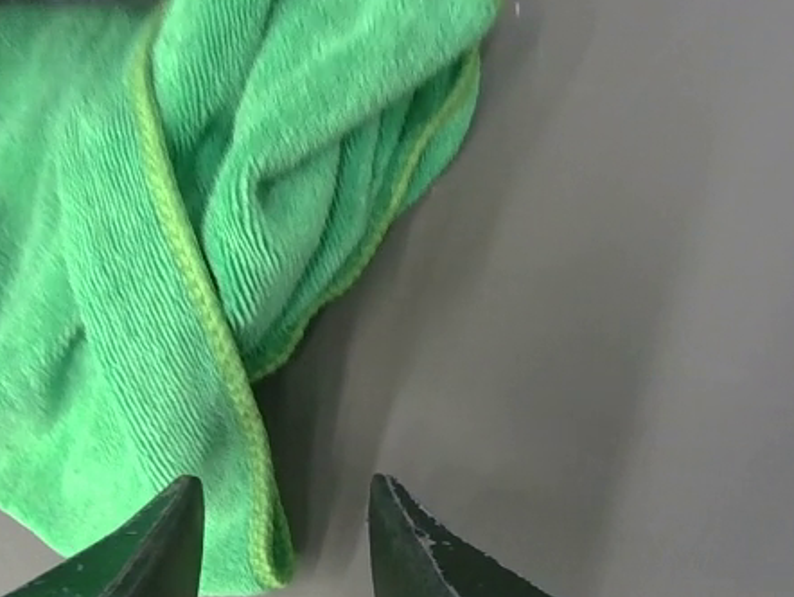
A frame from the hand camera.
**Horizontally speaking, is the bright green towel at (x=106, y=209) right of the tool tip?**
No.

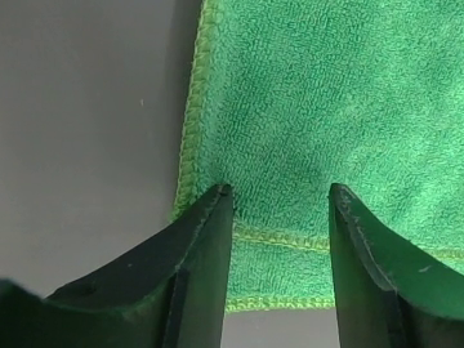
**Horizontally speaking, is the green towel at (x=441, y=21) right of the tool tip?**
Yes.

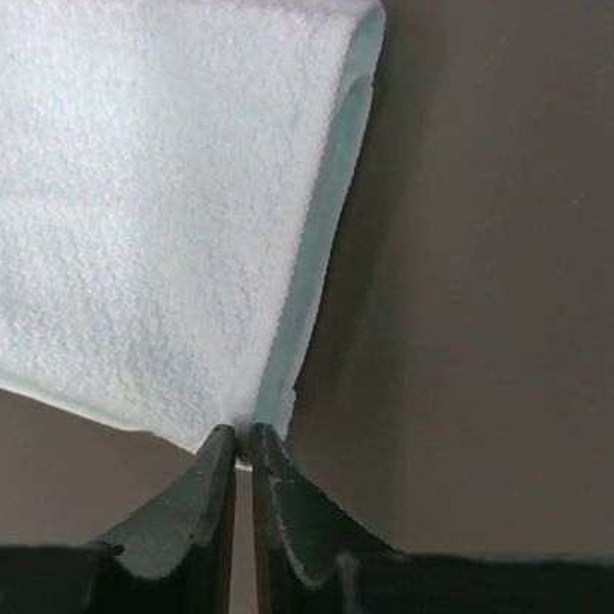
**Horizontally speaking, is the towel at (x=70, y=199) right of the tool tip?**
No.

